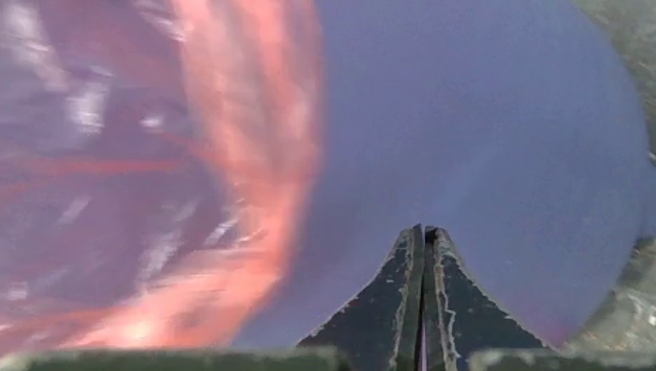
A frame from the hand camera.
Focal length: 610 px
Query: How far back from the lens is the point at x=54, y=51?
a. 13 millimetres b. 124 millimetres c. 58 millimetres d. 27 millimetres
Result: b
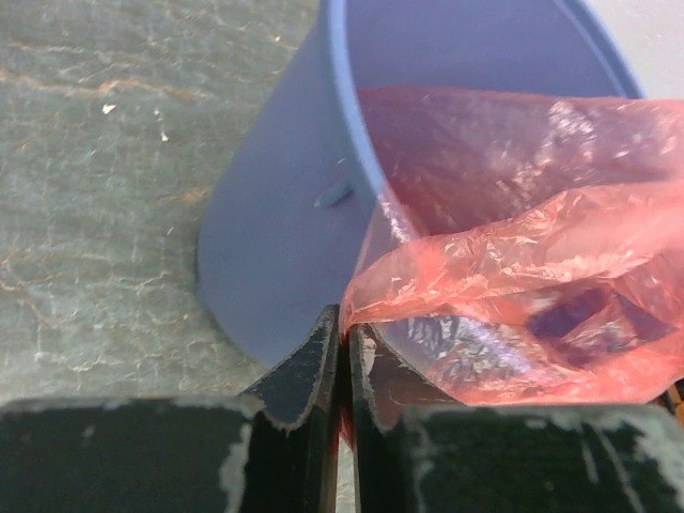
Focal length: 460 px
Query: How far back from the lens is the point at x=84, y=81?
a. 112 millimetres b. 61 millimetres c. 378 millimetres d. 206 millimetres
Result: c
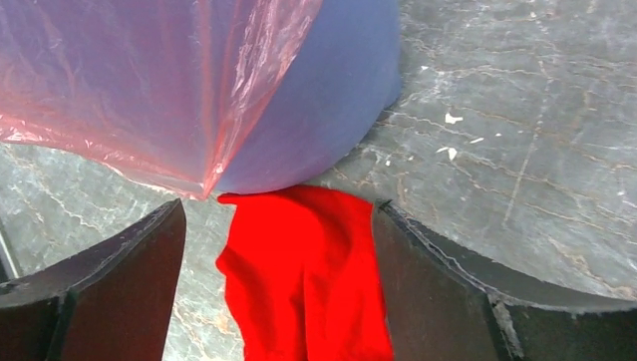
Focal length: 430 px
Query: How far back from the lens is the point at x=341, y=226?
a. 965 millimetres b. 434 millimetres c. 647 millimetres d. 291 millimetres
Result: d
